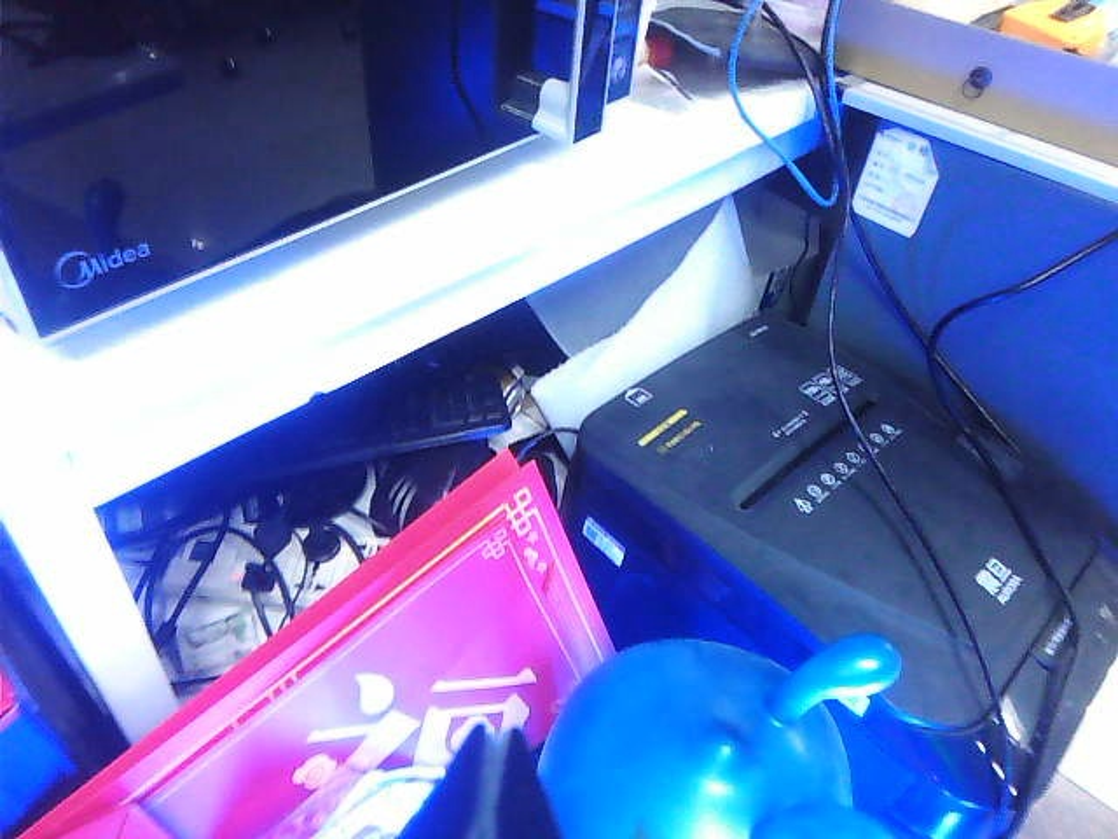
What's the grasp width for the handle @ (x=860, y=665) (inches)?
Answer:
1.0 in
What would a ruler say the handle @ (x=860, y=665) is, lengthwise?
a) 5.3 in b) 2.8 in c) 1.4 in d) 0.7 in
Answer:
b)
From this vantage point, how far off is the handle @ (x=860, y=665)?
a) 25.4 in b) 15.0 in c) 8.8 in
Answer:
b)
